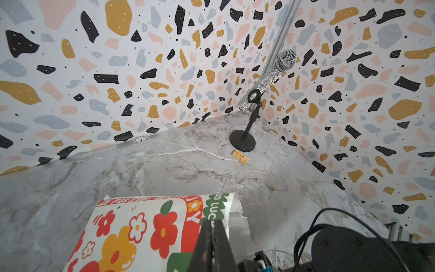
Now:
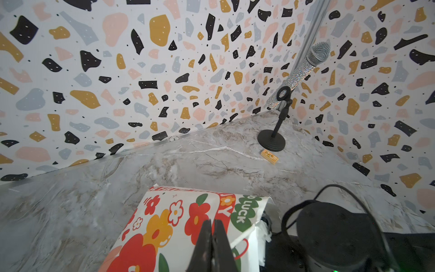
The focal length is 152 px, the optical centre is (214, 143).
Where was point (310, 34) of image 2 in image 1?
[279, 39]
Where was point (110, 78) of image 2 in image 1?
[54, 68]
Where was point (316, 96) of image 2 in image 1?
[283, 98]
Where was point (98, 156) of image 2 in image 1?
[42, 162]
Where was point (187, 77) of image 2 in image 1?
[155, 73]
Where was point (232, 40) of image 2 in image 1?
[204, 37]
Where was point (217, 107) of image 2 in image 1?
[188, 106]
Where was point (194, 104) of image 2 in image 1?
[164, 102]
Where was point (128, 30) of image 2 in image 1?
[76, 12]
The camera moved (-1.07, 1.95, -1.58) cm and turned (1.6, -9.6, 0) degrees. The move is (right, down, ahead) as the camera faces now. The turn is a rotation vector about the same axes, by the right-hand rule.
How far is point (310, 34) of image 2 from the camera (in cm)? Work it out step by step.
In image 1: (279, 39)
Lens distortion: small, but non-square pixels can throw off triangulation
Depth by eye ≈ 64.0 cm
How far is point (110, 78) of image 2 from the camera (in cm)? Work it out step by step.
In image 1: (54, 68)
Lens distortion: small, but non-square pixels can throw off triangulation
Depth by eye ≈ 39.8 cm
